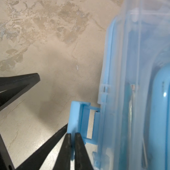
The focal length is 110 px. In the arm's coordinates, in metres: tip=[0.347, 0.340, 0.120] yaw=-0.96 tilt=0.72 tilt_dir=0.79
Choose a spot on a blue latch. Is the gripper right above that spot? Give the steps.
Blue latch: pixel (77, 114)
Spot straight below the gripper: (72, 141)
Gap right in the image: about 0.005 m
Gap up in the image: about 0.021 m
Image right, in the arm's axes = (cos(yaw), sin(yaw)) = (cos(-0.96), sin(-0.96)) = (0.574, -0.819)
Image up, in the arm's axes = (-sin(yaw), cos(yaw)) = (0.819, 0.574)
Move = gap right * image right + gap up * image up = 0.005 * (0.574, -0.819) + 0.021 * (0.819, 0.574) = (0.020, 0.008) m
Goal = tip + move = (0.347, 0.340) + (0.020, 0.008) = (0.367, 0.348) m
Distance to move = sqrt(0.020^2 + 0.008^2) = 0.022 m
Lined up (within 0.02 m)? 0.022 >= 0.02, so no
